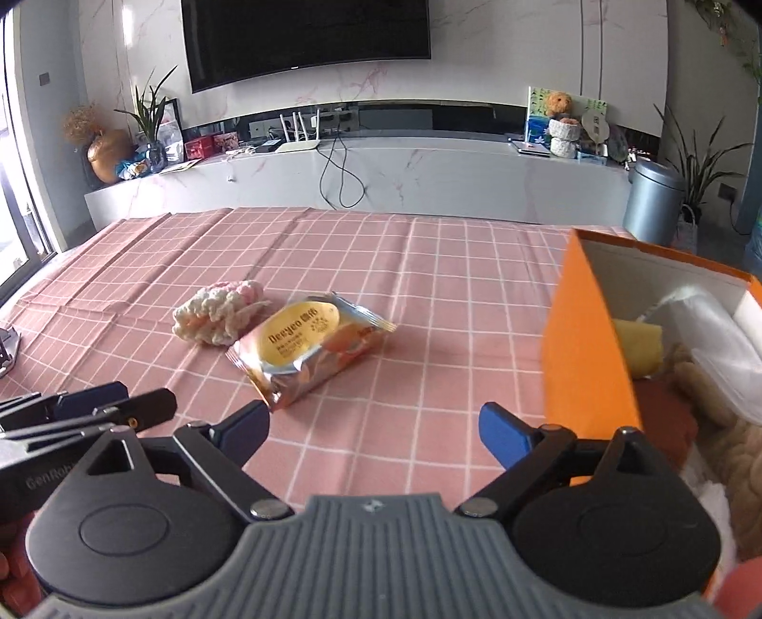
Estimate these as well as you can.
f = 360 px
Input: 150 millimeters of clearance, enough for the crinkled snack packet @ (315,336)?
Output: yes
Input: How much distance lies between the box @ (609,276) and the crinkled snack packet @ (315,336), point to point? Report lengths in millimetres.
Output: I'd say 241 millimeters.
